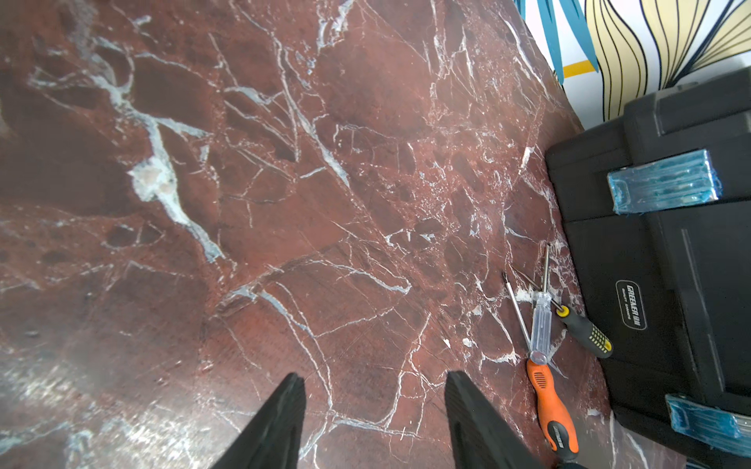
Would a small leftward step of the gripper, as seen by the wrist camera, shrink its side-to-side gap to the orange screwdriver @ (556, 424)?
no

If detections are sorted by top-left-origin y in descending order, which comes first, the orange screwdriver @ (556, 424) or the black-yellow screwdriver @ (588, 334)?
the orange screwdriver

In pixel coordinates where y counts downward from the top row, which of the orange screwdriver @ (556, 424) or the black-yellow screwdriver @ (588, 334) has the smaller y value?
the black-yellow screwdriver

